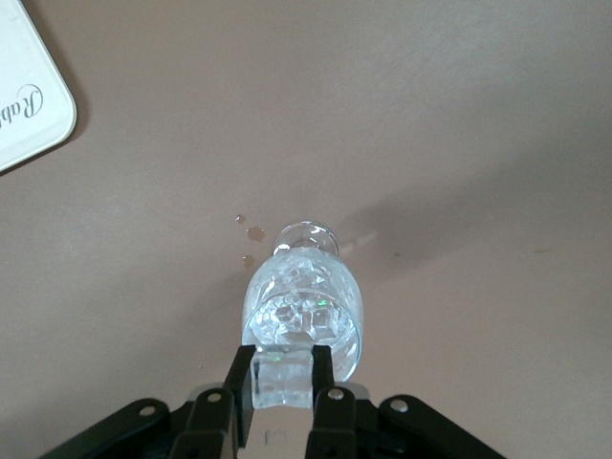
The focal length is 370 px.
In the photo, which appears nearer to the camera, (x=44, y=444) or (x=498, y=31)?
(x=498, y=31)

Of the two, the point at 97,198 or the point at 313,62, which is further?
the point at 97,198

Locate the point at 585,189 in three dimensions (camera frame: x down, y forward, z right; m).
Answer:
(-0.041, 0.368, 0.279)

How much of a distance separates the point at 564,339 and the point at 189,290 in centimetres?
40.9

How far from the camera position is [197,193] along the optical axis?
14.74 inches

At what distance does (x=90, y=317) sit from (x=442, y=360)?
389 millimetres

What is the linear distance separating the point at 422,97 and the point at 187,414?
337mm

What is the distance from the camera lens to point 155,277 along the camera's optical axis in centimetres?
39.2

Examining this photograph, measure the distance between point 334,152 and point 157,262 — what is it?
0.710 ft

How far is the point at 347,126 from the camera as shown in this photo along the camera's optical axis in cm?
36.0

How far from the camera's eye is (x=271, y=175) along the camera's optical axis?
1.213 feet

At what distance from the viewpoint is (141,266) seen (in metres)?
0.390

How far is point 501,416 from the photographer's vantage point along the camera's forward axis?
418 mm

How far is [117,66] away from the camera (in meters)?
0.353

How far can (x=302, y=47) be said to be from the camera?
1.139ft

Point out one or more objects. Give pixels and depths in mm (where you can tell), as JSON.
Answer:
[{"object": "clear ice cube", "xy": [284, 383]}, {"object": "tray", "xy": [29, 86], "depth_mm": 355}, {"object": "glass", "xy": [304, 306]}]

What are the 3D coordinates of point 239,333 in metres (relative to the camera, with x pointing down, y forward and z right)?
(0.111, 0.402, -0.075)

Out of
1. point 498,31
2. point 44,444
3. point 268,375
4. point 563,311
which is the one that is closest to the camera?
point 268,375
